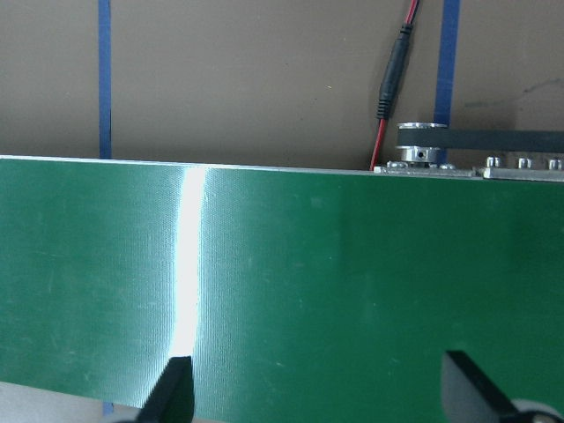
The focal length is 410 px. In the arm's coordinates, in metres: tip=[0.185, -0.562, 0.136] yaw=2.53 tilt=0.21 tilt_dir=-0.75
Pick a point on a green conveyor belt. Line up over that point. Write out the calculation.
Green conveyor belt: at (336, 282)
Going straight down, the gripper lands at: (331, 309)
Offset right in the picture: about 0.003 m
Offset up in the picture: about 0.015 m
Picture right, in the arm's axes = (cos(yaw), sin(yaw)) = (cos(2.53), sin(2.53)) = (-0.819, 0.574)
Picture up, in the arm's axes = (-sin(yaw), cos(yaw)) = (-0.574, -0.819)
Move = offset right * picture right + offset up * picture up = 0.003 * (-0.819, 0.574) + 0.015 * (-0.574, -0.819) = (-0.011, -0.011) m
New position = tip + move = (0.185, -0.562) + (-0.011, -0.011) = (0.174, -0.573) m
Distance to move = sqrt((-0.011)^2 + (-0.011)^2) = 0.016 m
Lined up before moving (within 0.02 m)? 0.016 < 0.02, so yes
